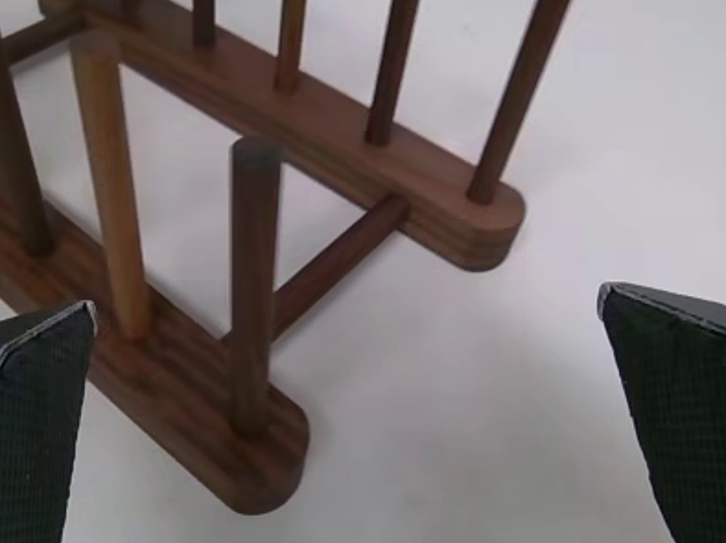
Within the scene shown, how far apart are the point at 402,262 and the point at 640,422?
0.411ft

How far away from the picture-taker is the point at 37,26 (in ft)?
0.853

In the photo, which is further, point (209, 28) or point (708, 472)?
point (209, 28)

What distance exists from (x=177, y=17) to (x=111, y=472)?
0.593ft

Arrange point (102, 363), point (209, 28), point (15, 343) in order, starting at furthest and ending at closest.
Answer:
point (209, 28) → point (102, 363) → point (15, 343)

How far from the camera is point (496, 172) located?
0.209 meters

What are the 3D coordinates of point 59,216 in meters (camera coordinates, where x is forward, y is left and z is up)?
(0.195, 0.085, 0.016)

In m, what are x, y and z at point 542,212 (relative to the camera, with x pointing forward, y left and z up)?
(0.243, -0.057, 0.019)

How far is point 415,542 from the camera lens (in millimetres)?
162

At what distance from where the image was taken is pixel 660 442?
0.094m

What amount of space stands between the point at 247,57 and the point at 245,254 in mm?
157

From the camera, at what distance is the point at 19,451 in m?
0.072

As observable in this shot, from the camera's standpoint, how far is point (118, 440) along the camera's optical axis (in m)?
0.170

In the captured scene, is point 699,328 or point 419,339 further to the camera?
point 419,339

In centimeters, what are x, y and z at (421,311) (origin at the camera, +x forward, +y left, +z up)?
(20.8, -1.6, -1.1)

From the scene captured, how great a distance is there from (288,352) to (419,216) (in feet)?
0.192

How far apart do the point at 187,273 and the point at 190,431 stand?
61mm

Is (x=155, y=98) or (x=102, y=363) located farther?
(x=155, y=98)

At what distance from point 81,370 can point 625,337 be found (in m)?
0.073

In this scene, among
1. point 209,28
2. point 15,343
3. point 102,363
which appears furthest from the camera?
point 209,28

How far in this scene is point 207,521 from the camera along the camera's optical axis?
0.160 meters

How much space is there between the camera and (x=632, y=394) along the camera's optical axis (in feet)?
0.329

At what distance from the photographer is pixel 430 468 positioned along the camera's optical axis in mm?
173
